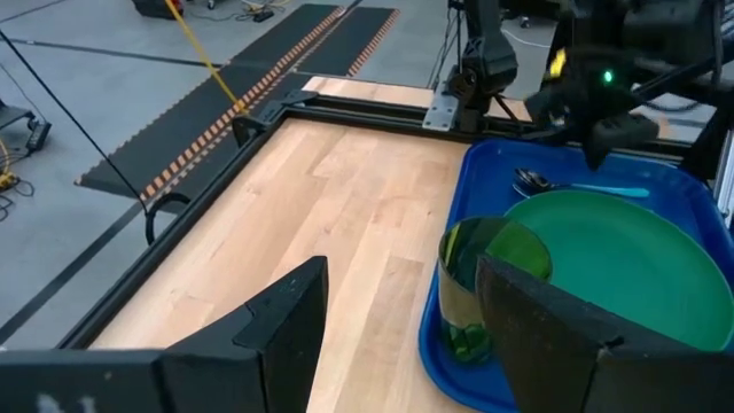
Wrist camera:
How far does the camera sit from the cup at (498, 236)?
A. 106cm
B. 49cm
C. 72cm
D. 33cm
D
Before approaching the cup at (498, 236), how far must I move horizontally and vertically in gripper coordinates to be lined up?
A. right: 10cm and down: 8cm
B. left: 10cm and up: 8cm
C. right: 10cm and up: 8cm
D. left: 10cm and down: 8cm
A
